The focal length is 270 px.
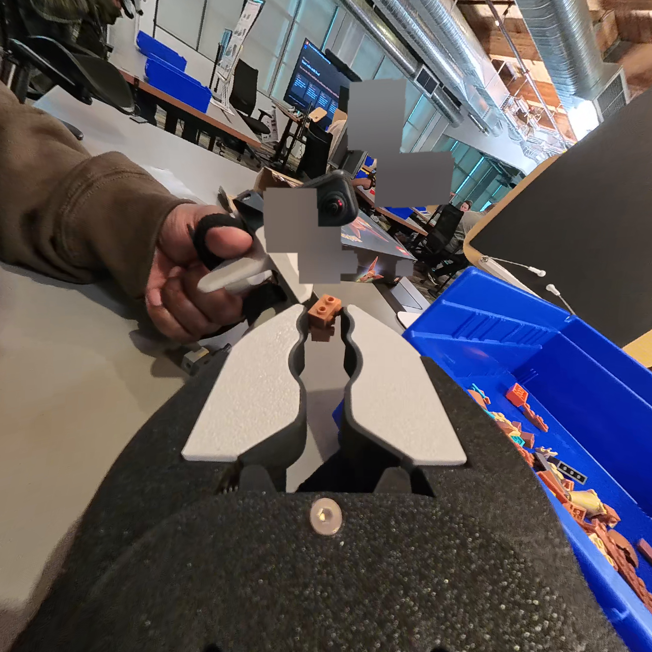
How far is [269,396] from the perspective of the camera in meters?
0.078

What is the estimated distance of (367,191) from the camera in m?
2.715

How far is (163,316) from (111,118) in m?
0.609

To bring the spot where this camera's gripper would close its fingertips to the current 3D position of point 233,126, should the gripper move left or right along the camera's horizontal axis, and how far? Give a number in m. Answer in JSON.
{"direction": "left", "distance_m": 0.559}

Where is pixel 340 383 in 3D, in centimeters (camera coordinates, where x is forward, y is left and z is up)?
(30.7, -1.7, -6.4)

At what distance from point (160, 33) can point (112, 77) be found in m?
6.326

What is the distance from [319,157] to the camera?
86.16 inches

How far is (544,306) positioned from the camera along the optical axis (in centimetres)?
25.6

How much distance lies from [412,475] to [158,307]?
0.647 ft

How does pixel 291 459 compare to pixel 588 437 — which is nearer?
pixel 291 459

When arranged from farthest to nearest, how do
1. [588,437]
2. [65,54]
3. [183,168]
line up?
[183,168] > [65,54] > [588,437]

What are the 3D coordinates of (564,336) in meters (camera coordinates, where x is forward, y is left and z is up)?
(0.335, -0.292, -0.012)

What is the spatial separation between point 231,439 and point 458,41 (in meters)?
6.372

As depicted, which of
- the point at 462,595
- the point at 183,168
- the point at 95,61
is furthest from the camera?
the point at 183,168

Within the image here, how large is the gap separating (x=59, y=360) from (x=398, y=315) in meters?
0.465

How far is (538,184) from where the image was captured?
490mm

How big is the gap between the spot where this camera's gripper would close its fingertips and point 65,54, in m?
0.530

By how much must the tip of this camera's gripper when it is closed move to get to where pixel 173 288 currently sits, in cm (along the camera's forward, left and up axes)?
(4.8, 10.7, 1.8)

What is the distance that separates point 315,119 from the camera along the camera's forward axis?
3993 mm

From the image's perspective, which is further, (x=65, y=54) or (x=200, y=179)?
(x=200, y=179)

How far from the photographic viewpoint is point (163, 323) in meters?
0.196

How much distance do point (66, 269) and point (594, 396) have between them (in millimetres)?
536

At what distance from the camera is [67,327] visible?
0.663 feet

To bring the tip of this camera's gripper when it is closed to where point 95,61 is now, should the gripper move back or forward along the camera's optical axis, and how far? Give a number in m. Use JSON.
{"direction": "forward", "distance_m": 0.266}

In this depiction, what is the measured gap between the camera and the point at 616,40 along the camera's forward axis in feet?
10.841

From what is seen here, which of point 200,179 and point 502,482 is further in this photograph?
point 200,179

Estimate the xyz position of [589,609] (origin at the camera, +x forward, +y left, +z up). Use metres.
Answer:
(0.043, -0.042, -0.045)
